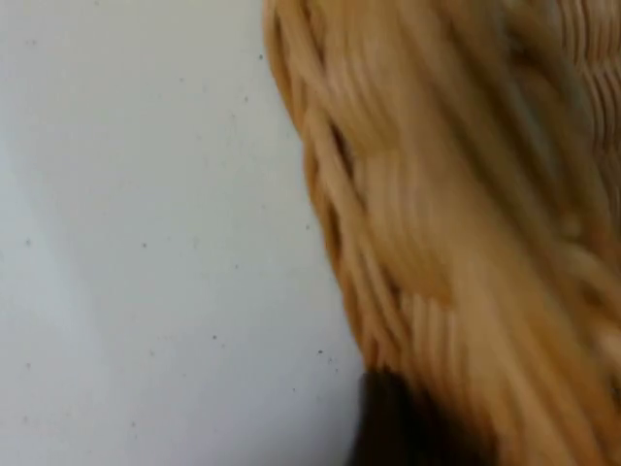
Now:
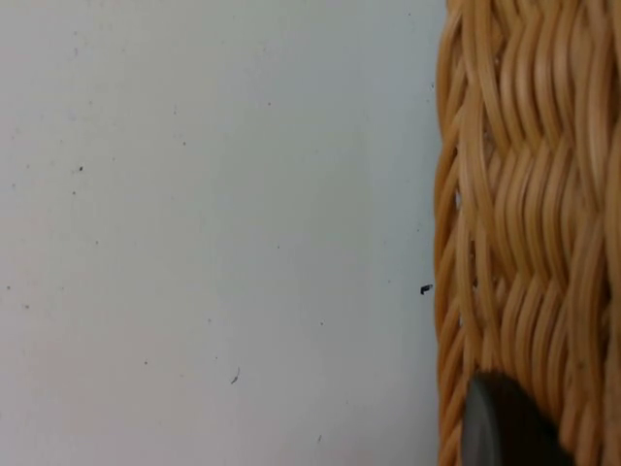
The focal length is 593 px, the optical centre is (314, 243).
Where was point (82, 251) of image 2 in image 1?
out of view
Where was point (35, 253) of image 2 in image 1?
out of view
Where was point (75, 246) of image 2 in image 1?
out of view
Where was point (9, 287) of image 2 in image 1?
out of view
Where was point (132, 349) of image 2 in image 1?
out of view
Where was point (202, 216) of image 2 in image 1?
out of view
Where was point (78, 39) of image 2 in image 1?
out of view
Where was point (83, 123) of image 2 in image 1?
out of view
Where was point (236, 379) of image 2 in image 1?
out of view
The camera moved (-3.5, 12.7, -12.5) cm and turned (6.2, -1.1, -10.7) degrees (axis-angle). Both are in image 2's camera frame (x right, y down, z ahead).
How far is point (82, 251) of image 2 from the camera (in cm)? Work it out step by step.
In image 1: out of view, so can't triangulate
Depth ~ 19.2 cm
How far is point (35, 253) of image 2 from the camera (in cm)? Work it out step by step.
In image 1: out of view, so can't triangulate
Depth ~ 18.5 cm
